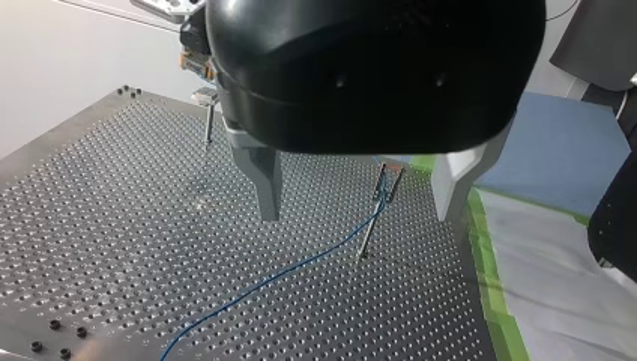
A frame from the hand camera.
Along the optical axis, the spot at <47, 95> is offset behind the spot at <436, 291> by 0.93 meters.
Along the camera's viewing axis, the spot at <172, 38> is 1.46 meters out.
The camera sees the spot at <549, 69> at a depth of 1.56 meters.
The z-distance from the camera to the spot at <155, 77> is 1.54 meters.
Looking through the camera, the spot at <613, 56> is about 1.36 meters away.
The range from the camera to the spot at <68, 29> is 1.49 meters.
